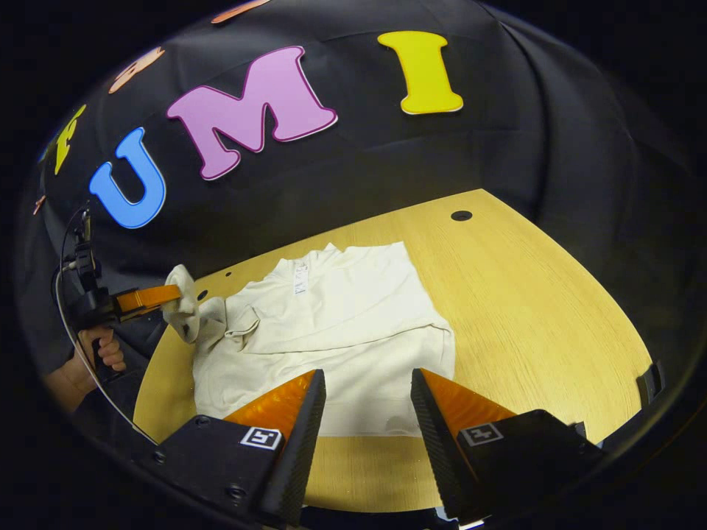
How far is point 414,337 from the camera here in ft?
1.06

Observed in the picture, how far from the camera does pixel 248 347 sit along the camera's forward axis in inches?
16.38

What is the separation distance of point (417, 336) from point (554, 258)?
1.060 ft

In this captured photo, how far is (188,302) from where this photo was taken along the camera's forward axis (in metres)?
0.33

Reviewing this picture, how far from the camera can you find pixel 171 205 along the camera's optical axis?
0.52 m

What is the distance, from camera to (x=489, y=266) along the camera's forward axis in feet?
1.28

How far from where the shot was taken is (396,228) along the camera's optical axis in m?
0.61

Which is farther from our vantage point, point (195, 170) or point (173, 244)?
point (173, 244)

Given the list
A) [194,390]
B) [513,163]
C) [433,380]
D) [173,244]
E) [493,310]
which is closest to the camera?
[433,380]

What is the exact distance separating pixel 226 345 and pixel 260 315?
113 mm

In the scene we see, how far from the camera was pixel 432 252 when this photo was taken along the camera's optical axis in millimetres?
486

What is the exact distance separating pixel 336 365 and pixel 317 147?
20.52 inches

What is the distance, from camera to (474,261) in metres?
0.42

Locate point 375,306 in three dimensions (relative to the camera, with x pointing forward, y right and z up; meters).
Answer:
(0.395, 0.037, -0.080)

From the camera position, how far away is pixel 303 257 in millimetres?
636

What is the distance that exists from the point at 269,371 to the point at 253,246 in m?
0.50

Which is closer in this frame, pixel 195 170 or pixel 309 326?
pixel 309 326

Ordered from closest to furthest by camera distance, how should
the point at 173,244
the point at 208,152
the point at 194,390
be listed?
the point at 194,390 → the point at 208,152 → the point at 173,244

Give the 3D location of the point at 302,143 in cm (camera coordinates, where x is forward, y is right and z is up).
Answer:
(47.9, -12.1, 32.5)

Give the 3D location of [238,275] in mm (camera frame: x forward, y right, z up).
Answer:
(698, -373, -37)

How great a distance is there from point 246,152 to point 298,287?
396mm

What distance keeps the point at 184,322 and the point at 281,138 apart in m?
0.48

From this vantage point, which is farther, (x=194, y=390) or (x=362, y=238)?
(x=362, y=238)
